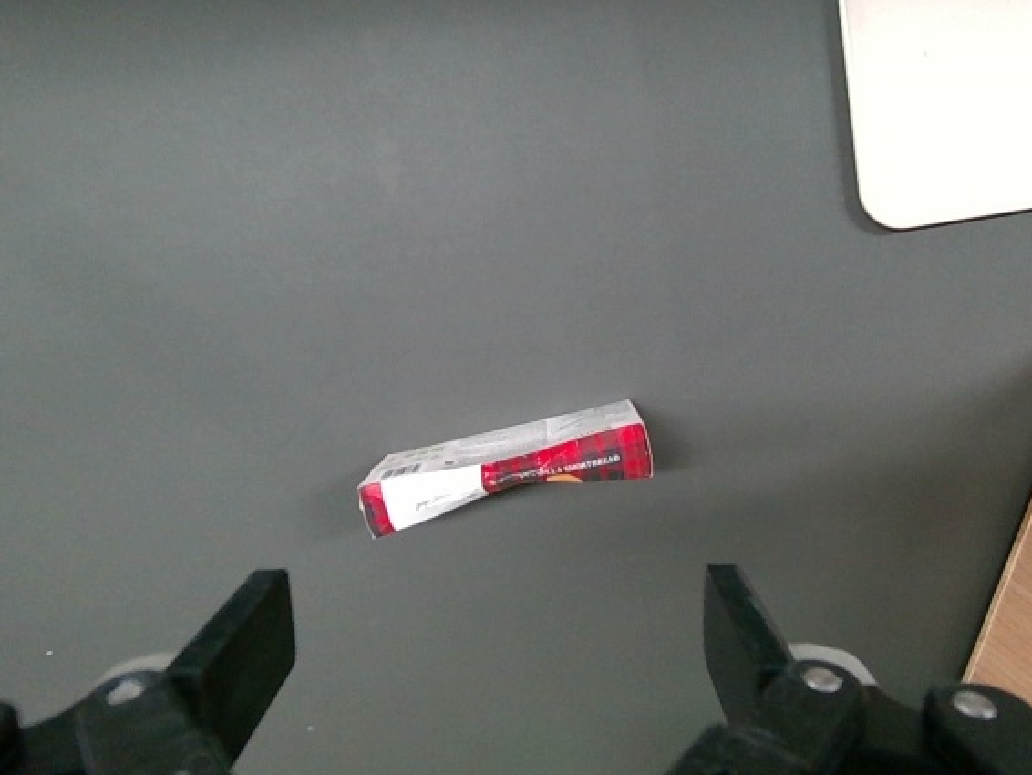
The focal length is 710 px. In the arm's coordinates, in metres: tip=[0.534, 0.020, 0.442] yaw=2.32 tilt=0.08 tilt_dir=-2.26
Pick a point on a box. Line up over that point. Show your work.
Box: pixel (507, 469)
Spot straight below the gripper: (533, 365)
Error right in the picture ~ -0.016 m
Error up in the picture ~ -0.060 m
Picture right, in the arm's axes = (cos(yaw), sin(yaw)) = (cos(2.32), sin(2.32)) = (-0.681, 0.732)
Picture up, in the arm's axes = (-sin(yaw), cos(yaw)) = (-0.732, -0.681)
Move = error right * picture right + error up * picture up = -0.016 * (-0.681, 0.732) + (-0.060) * (-0.732, -0.681) = (0.055, 0.029) m
New position = tip + move = (0.534, 0.020) + (0.055, 0.029) = (0.589, 0.049) m
Distance to move = sqrt(0.055**2 + 0.029**2) = 0.062 m
Lined up before the move (within 0.02 m)? 0.062 >= 0.02, so no
